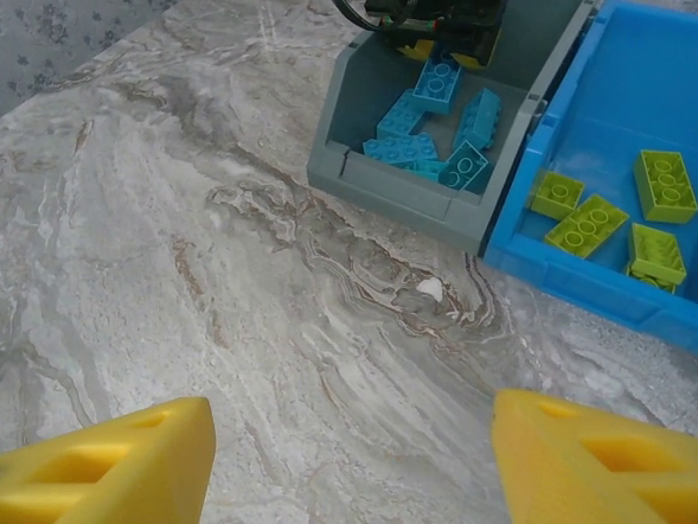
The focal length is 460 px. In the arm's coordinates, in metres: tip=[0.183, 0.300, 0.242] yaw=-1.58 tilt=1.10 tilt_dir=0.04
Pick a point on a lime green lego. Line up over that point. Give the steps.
Lime green lego: pixel (665, 189)
Spot straight below the gripper: below the picture
Offset right in the picture ≈ 0.242 m
Offset up in the picture ≈ 0.228 m
Picture right, in the arm's axes = (cos(yaw), sin(yaw)) = (cos(-1.58), sin(-1.58)) = (-0.009, -1.000)
Picture up, in the arm's axes = (-sin(yaw), cos(yaw)) = (1.000, -0.009)
Move = offset right · picture right + offset up · picture up = 0.242 · (-0.009, -1.000) + 0.228 · (1.000, -0.009) = (0.226, -0.244) m
New position = tip + move = (0.183, 0.300) + (0.226, -0.244) = (0.409, 0.056) m
Distance to move = √(0.226² + (-0.244)²) = 0.333 m
Lined up before the move (within 0.02 m)? 0.333 ≥ 0.02, so no
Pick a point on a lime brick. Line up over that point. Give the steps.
Lime brick: pixel (559, 192)
Spot straight below the gripper: below the picture
Offset right in the picture ≈ 0.160 m
Offset up in the picture ≈ 0.233 m
Picture right, in the arm's axes = (cos(yaw), sin(yaw)) = (cos(-1.58), sin(-1.58)) = (-0.009, -1.000)
Picture up, in the arm's axes = (-sin(yaw), cos(yaw)) = (1.000, -0.009)
Move = offset right · picture right + offset up · picture up = 0.160 · (-0.009, -1.000) + 0.233 · (1.000, -0.009) = (0.232, -0.162) m
New position = tip + move = (0.183, 0.300) + (0.232, -0.162) = (0.415, 0.138) m
Distance to move = √(0.232² + (-0.162)²) = 0.283 m
Lined up before the move (within 0.02 m)? 0.283 ≥ 0.02, so no
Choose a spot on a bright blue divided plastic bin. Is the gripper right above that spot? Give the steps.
Bright blue divided plastic bin: pixel (641, 88)
Spot straight below the gripper: below the picture
Offset right in the picture ≈ 0.250 m
Offset up in the picture ≈ 0.324 m
Picture right, in the arm's axes = (cos(yaw), sin(yaw)) = (cos(-1.58), sin(-1.58)) = (-0.009, -1.000)
Picture up, in the arm's axes = (-sin(yaw), cos(yaw)) = (1.000, -0.009)
Move = offset right · picture right + offset up · picture up = 0.250 · (-0.009, -1.000) + 0.324 · (1.000, -0.009) = (0.322, -0.253) m
New position = tip + move = (0.183, 0.300) + (0.322, -0.253) = (0.505, 0.047) m
Distance to move = √(0.322² + (-0.253)²) = 0.410 m
Lined up (within 0.02 m)? 0.410 ≥ 0.02, so no
